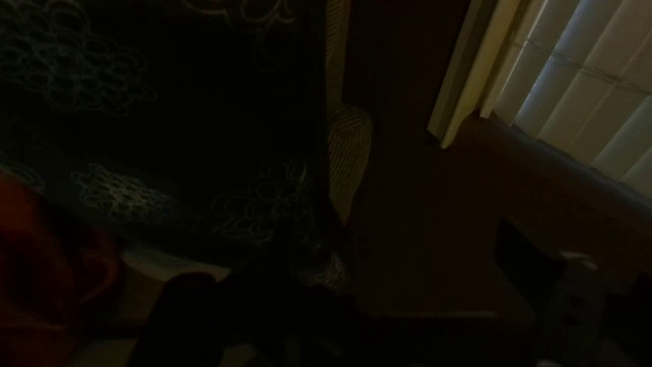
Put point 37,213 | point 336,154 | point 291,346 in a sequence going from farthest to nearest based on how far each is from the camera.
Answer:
point 37,213 → point 336,154 → point 291,346

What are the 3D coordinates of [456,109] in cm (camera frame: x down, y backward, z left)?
(-12.4, -60.7, -20.8)

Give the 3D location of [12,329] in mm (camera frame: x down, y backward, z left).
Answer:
(219, -571, 481)

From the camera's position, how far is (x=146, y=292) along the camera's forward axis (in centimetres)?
75.8

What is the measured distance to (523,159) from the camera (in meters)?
0.613

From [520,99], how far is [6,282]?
83.1 cm

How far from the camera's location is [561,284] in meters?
0.099

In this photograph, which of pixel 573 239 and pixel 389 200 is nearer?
pixel 573 239

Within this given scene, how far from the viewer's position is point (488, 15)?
1.632ft

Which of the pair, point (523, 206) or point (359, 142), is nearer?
point (359, 142)

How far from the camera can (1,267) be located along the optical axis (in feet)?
1.782

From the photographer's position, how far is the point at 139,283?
748 mm

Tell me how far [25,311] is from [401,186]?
658mm

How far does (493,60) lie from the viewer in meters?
0.573

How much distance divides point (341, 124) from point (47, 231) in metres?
0.471

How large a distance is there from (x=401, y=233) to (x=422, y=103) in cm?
27.2

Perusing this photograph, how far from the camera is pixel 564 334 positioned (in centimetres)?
8.0

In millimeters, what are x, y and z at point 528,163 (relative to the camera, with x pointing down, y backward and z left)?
(-36, -609, -326)

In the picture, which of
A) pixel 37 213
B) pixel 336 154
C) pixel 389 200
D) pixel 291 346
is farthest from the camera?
pixel 389 200

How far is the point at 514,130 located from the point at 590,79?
0.139m

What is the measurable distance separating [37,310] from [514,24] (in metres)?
0.825

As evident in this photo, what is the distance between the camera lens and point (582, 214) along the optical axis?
574 millimetres
